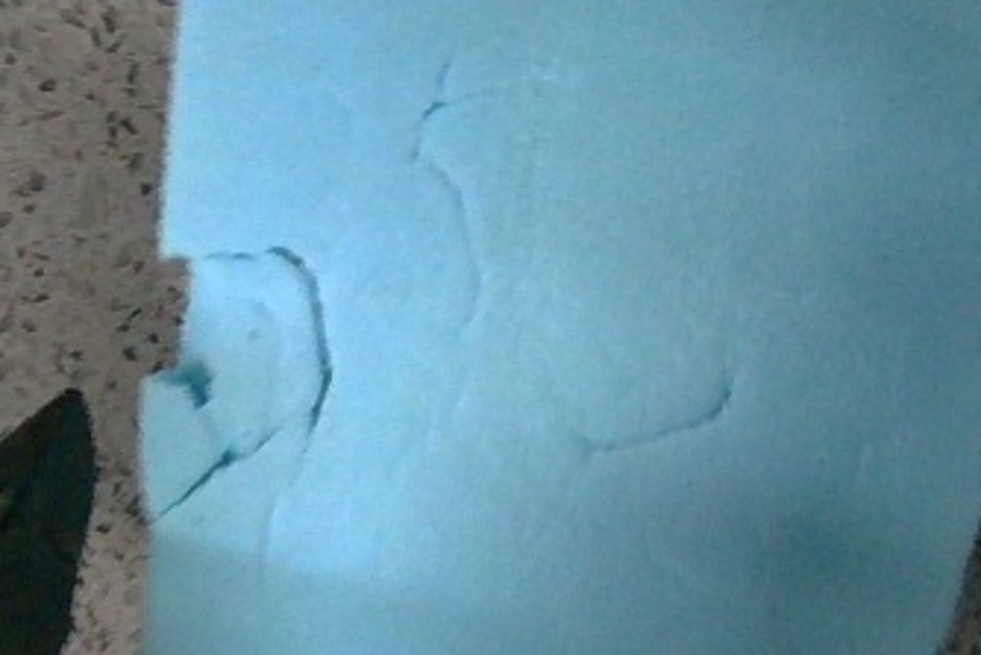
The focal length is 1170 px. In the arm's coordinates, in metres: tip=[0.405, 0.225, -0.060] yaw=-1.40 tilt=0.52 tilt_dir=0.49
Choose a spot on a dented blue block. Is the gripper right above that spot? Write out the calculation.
Dented blue block: at (609, 248)
Going straight down, the gripper lands at: (531, 423)
Offset right in the image ≈ 0.006 m
Offset up in the image ≈ 0.018 m
Image right, in the arm's axes = (cos(yaw), sin(yaw)) = (cos(-1.40), sin(-1.40)) = (0.170, -0.985)
Image up, in the arm's axes = (-sin(yaw), cos(yaw)) = (0.985, 0.170)
Move = offset right · image right + offset up · image up = 0.006 · (0.170, -0.985) + 0.018 · (0.985, 0.170) = (0.019, -0.003) m
New position = tip + move = (0.405, 0.225) + (0.019, -0.003) = (0.424, 0.222) m
Distance to move = √(0.019² + (-0.003)²) = 0.019 m
Lined up (within 0.02 m)? 0.019 < 0.02, so yes
